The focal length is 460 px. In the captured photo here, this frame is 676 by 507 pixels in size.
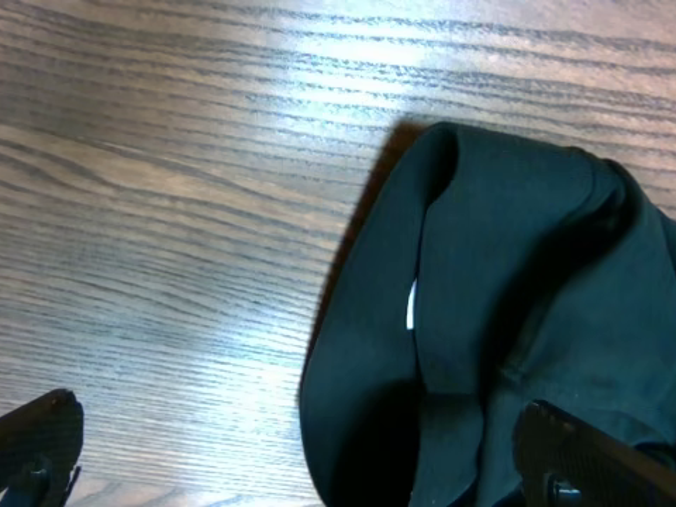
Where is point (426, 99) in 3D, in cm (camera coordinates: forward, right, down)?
(17.8, 3.3, -5.9)

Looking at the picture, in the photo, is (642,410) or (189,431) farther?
(642,410)

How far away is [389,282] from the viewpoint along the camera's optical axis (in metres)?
0.200

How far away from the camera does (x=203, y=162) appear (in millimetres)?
170

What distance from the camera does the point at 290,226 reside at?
18.6cm

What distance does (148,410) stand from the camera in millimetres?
205

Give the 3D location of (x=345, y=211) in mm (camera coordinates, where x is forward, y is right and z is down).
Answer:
(189, 3, -17)

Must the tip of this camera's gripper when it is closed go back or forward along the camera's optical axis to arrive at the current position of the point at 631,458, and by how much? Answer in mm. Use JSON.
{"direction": "back", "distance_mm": 24}

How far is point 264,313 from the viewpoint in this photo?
19.8cm

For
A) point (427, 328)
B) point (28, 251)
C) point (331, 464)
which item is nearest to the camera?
point (28, 251)

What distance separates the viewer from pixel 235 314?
196mm

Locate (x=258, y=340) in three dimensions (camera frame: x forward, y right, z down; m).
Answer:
(0.203, -0.036, 0.039)

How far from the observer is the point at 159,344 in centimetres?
19.4

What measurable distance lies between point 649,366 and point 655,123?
0.362ft

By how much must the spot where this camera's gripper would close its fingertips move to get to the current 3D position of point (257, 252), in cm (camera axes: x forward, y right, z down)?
(9.3, -2.5, -3.4)

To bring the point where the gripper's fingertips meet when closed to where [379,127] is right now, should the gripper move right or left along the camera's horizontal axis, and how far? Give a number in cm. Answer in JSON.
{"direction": "right", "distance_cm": 2.4}

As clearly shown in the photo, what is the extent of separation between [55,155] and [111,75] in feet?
0.119

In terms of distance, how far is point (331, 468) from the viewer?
0.767ft

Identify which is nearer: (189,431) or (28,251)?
(28,251)

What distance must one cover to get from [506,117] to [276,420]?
0.170m

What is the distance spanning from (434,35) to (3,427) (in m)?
0.173

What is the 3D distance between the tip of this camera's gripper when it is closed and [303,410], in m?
0.131

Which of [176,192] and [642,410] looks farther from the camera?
[642,410]

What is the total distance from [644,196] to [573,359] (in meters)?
0.075

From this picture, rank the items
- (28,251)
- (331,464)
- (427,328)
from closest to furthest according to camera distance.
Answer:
(28,251)
(427,328)
(331,464)

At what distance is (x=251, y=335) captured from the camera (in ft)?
0.660

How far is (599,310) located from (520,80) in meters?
0.103
